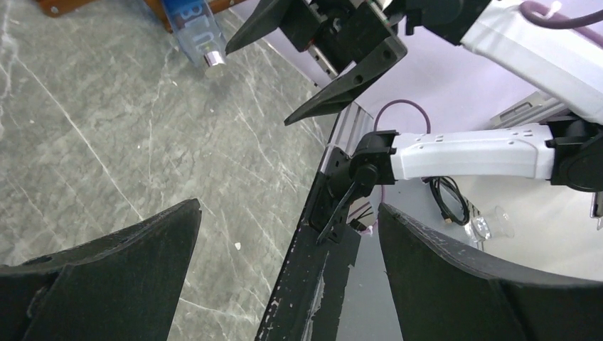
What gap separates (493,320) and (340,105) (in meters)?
0.282

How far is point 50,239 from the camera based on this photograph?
298 mm

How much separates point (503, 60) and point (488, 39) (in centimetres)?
2.9

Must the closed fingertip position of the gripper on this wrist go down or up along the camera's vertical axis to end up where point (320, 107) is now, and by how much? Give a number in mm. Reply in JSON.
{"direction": "up", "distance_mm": 82}

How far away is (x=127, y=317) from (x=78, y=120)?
363 mm

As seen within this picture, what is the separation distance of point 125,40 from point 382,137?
1.363 ft

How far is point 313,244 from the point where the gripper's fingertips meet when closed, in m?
0.361

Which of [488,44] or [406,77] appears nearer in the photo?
[488,44]

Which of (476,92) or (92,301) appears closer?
(92,301)

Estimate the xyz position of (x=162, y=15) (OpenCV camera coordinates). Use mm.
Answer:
(-215, -245, 474)

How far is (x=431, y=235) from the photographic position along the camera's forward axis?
0.100 m

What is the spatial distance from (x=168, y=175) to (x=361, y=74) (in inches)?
10.75

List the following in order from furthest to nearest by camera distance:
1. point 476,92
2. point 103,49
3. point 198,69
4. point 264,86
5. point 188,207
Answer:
point 476,92
point 264,86
point 198,69
point 103,49
point 188,207

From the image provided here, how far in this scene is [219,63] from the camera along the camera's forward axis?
16.73 inches

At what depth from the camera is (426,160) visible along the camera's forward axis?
0.434 m

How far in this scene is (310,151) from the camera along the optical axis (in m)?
0.589

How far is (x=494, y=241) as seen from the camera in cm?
96.0

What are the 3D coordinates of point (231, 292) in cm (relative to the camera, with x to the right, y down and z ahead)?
(-8.7, 15.1, 38.4)

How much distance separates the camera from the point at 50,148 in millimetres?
331

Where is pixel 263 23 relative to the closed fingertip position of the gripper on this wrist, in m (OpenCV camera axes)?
(-0.031, -0.166, 0.155)

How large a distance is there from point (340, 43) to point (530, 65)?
20.4 cm

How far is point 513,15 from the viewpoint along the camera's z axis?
303 millimetres

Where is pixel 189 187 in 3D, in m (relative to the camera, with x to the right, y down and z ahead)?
(-0.149, 0.020, 0.410)

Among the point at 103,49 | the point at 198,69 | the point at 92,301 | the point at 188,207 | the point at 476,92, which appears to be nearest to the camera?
the point at 92,301

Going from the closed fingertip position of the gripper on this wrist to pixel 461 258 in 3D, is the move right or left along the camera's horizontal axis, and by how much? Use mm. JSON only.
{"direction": "right", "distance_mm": 49}

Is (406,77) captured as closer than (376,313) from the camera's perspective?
No

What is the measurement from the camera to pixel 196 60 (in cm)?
43.4
